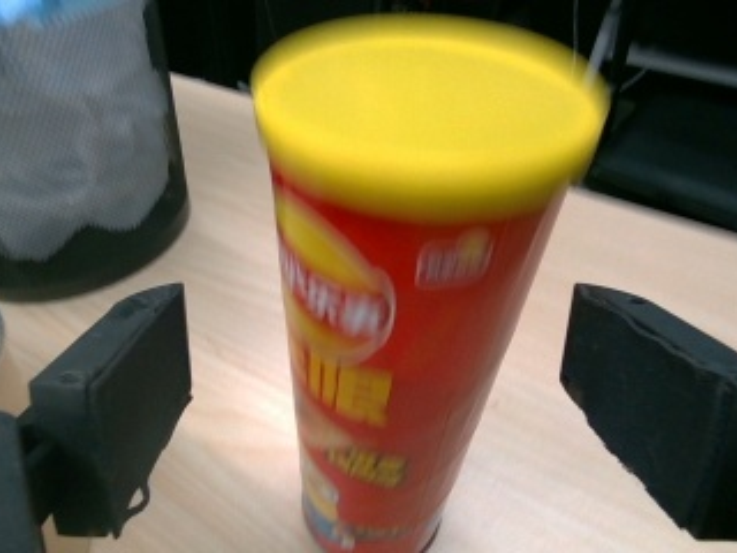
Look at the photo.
- Is the distance from the camera to the surface at (x=441, y=383) greater than the distance to the surface at (x=731, y=176)? Write 1 for yes and 0 for no.
- 0
- How much deeper does the surface at (x=208, y=49) sit in the image than the can near (x=401, y=335) in centimetres?
- 148.3 cm
- What's the depth of the surface at (x=473, y=289) in this frame in centimetres?
- 10.6 cm
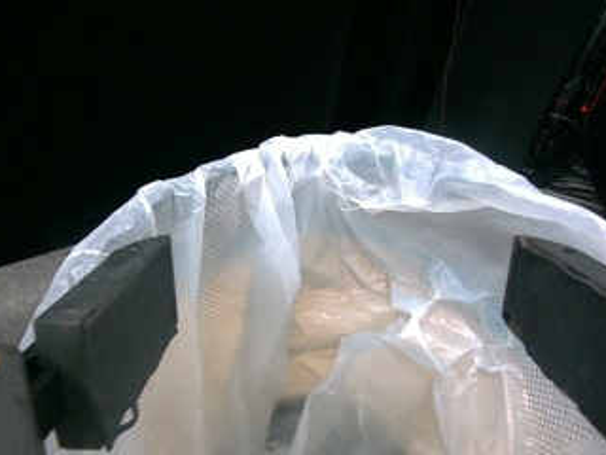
- Is the distance from the camera to the pale blue bag near (x=375, y=285) greater than the distance to the surface at (x=506, y=35)? Write 1 for yes and 0 for no.
- 0
- What's the depth of the surface at (x=343, y=220) in this frame in centimetres?
- 23.7 cm
